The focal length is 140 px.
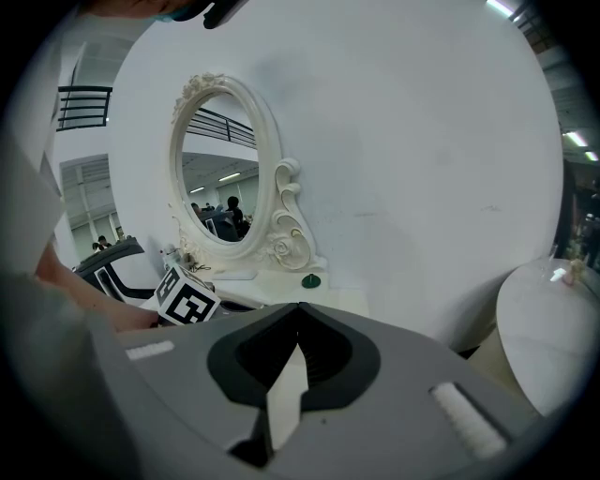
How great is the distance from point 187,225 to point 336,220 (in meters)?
0.609

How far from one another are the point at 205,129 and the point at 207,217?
3531 millimetres

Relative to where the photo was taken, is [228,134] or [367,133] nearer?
[367,133]

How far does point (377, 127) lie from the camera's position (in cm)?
26.7

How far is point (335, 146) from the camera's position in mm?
311

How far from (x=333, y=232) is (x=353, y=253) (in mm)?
92

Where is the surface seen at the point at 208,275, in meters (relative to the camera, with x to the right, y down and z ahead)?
(-0.372, 0.162, 0.517)

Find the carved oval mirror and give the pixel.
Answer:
(220, 170)

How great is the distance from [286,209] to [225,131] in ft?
15.826

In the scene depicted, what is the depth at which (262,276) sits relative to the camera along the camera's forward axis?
1.513ft

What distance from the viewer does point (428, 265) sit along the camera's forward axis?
0.348 m

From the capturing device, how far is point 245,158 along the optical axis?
13.425 ft

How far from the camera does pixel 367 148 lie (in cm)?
29.3

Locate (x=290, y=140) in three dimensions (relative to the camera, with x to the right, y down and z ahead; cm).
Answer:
(-2.3, -25.2, 33.1)

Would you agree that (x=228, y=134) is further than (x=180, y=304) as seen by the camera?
Yes

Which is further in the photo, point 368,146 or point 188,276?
point 368,146

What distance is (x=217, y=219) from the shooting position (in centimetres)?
124.8

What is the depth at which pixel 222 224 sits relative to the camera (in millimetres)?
1308
